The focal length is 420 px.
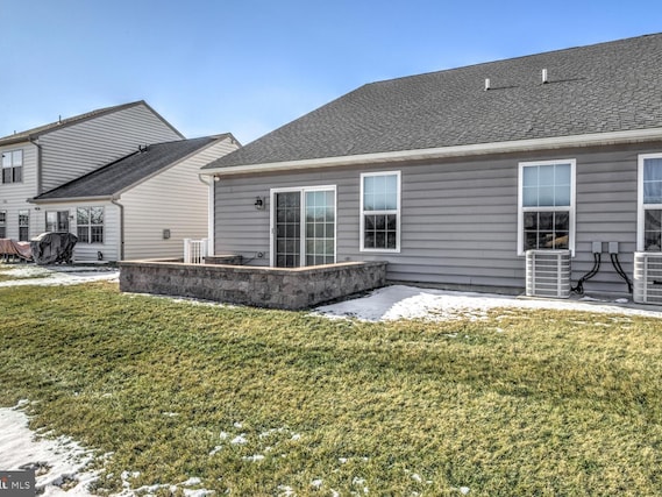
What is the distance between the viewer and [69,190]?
16.7m

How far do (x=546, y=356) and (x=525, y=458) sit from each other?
1733 mm

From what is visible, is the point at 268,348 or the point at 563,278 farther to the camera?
the point at 563,278

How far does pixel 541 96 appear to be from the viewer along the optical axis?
842 centimetres

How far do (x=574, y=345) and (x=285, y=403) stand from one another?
2.92m

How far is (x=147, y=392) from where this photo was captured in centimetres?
354

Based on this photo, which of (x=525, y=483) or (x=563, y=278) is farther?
(x=563, y=278)

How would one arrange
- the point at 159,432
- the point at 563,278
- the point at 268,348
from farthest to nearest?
the point at 563,278, the point at 268,348, the point at 159,432

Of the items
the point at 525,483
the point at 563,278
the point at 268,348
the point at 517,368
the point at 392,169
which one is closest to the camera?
the point at 525,483

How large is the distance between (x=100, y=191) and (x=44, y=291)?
316 inches

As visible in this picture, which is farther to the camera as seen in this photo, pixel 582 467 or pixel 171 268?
pixel 171 268

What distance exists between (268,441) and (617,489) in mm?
1923

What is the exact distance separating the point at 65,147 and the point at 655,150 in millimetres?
20202

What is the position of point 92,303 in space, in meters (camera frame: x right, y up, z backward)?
(-3.93, -0.90, -6.91)

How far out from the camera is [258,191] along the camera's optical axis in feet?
31.9

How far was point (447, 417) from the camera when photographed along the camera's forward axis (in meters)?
2.91

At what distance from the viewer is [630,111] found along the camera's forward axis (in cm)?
670

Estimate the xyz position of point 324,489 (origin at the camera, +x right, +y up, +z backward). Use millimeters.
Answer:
(-37, -1254, -2197)

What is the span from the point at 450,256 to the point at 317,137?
4190mm

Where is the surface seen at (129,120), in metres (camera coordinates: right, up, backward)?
(-9.65, 6.14, -20.14)

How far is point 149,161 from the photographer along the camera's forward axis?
1797cm

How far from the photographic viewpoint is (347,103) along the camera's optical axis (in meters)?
11.5

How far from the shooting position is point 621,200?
6489 mm
